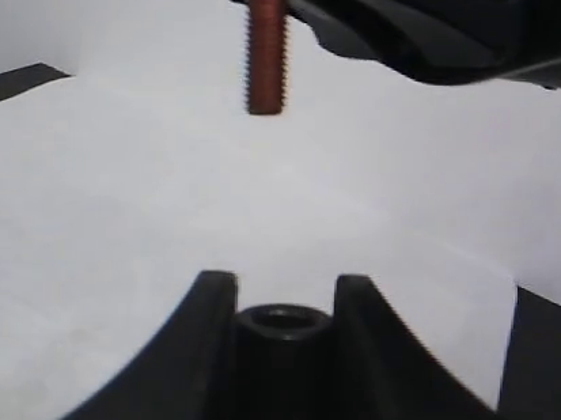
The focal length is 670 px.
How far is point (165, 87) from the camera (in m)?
0.816
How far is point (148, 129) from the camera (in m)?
0.789
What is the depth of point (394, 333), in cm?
9.4
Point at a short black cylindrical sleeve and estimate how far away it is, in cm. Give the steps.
Pixel: (281, 392)
Endpoints: (232, 399), (331, 404)
Size in the image = √((331 - 232)² + (404 - 399)²) = 99 px
Real size ≈ 1.5 cm
Distance from the camera = focal length · real size / size in the image = 670 · 1.5 / 99 = 10.2 cm
